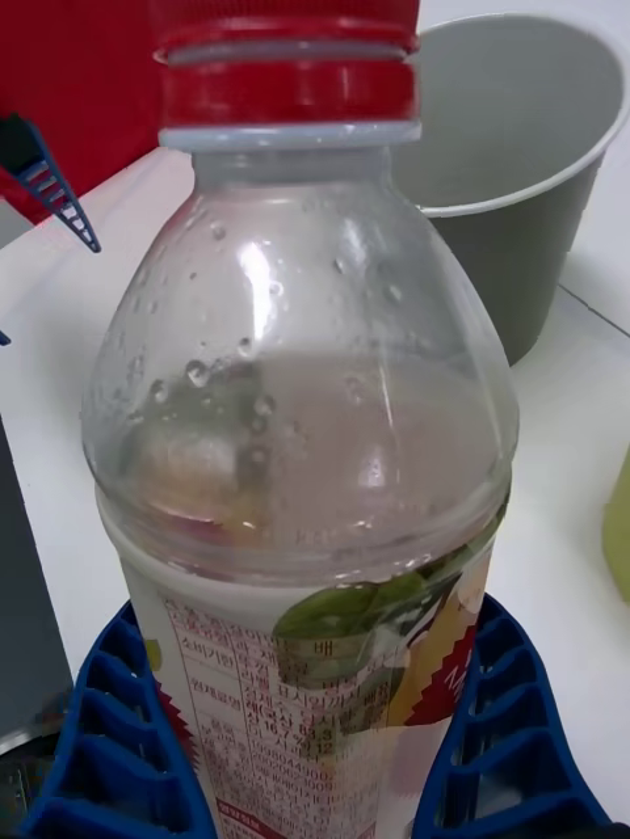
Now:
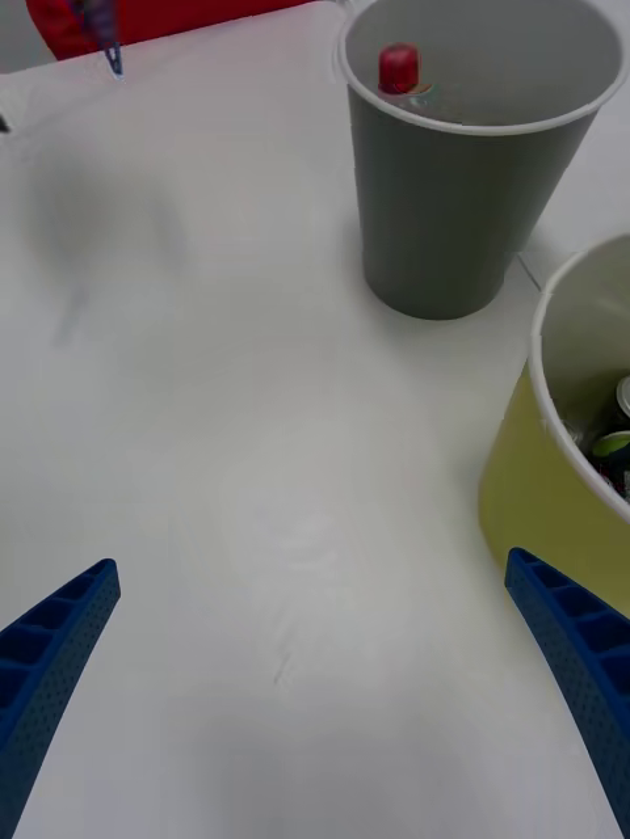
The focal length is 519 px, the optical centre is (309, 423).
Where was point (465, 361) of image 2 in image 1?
[535, 411]
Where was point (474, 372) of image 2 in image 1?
[550, 421]
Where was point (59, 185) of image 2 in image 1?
[66, 353]
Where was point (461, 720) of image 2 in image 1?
out of view
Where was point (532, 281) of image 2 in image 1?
[573, 299]
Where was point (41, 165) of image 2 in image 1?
[44, 339]
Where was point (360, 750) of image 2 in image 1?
out of view
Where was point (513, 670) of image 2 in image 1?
out of view
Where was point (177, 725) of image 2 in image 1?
out of view
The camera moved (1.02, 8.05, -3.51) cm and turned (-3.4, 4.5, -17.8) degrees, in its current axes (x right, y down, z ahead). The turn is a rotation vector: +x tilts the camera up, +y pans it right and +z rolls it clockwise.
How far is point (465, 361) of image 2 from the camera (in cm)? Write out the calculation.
In image 1: (535, 411)
Lens distortion: small
Corrected for the turn = (535, 411) rotated by (3.4, -4.5, 17.8) degrees = (486, 443)
Shift in y = 443 - 361 = 82 px
Pixels from centre = 443 - 423 = 20 px
Depth = (focal length × move down - pixels from centre × move ahead) / shift = (519 × 8.05 - 20 × (-3.51)) / 82 = (4177.95 - (-70.2)) / 82 = 4248.15 / 82 = 51.8 cm
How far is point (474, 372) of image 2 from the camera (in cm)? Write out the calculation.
In image 1: (550, 421)
Lens distortion: small
Corrected for the turn = (550, 421) rotated by (3.4, -4.5, 17.8) degrees = (496, 456)
Shift in y = 456 - 372 = 84 px
Pixels from centre = 456 - 423 = 33 px
Depth = (focal length × move down - pixels from centre × move ahead) / shift = (519 × 8.05 - 33 × (-3.51)) / 84 = (4177.95 - (-115.83)) / 84 = 4293.78 / 84 = 51.1 cm
